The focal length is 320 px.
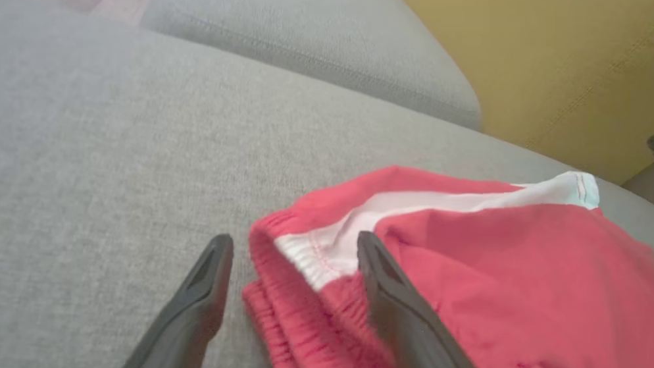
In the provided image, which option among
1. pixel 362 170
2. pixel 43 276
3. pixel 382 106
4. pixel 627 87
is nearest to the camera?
pixel 43 276

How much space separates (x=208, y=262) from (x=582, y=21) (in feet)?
2.181

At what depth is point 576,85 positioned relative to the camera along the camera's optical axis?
1.734 feet

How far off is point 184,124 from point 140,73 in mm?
57

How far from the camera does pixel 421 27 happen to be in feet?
2.358

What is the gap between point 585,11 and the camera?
52.9 centimetres

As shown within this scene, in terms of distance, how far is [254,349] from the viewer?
0.108 meters

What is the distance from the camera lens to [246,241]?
0.136 m

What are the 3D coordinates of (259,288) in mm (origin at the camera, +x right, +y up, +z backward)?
(-26, -40, -118)

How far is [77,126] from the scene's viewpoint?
147 mm

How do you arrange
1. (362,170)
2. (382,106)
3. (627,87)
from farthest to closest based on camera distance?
(627,87) → (382,106) → (362,170)

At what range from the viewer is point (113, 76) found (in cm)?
18.7

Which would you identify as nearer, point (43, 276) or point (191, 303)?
point (191, 303)

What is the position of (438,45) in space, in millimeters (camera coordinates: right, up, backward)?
(222, 276, -694)

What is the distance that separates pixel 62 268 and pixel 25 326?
21mm

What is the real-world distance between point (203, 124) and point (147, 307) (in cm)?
11.3

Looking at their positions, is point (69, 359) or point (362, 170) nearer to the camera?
point (69, 359)

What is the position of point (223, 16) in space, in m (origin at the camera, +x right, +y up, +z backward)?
(-0.129, 0.209, -0.407)

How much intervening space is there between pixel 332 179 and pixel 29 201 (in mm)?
143

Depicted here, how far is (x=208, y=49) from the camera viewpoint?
261 millimetres

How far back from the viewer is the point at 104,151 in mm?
141

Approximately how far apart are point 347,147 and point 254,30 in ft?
0.914
